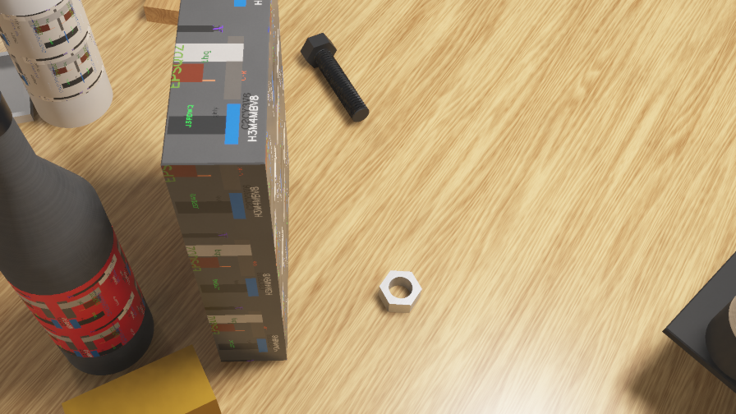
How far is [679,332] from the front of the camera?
1.909 feet

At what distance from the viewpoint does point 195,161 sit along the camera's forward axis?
40.7cm

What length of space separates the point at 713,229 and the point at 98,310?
557 mm

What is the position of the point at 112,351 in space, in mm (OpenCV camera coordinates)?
(-199, 113, 604)

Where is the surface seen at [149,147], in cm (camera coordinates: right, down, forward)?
(-21.4, -5.8, 75.9)

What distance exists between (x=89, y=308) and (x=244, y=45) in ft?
0.73

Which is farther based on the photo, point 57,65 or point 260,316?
point 57,65

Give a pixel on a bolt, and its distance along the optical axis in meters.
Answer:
(334, 74), 0.790 meters

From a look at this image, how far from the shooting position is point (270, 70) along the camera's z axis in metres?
0.47

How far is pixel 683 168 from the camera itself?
0.78 metres

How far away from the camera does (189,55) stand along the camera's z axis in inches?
17.60

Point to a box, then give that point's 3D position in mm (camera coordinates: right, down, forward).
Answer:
(232, 170), at (-72, -19, 413)

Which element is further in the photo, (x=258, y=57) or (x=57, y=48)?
(x=57, y=48)

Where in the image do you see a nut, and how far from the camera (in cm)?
(405, 282), 68.3 cm

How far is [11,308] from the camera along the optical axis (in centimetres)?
66.2

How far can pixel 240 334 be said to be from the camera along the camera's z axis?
59.8 cm

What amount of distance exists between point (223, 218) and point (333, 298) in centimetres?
24.6

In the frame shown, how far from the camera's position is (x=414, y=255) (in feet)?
2.32

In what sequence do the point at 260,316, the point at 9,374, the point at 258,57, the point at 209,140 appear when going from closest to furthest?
the point at 209,140 < the point at 258,57 < the point at 260,316 < the point at 9,374

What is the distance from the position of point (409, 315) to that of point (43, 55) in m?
0.39
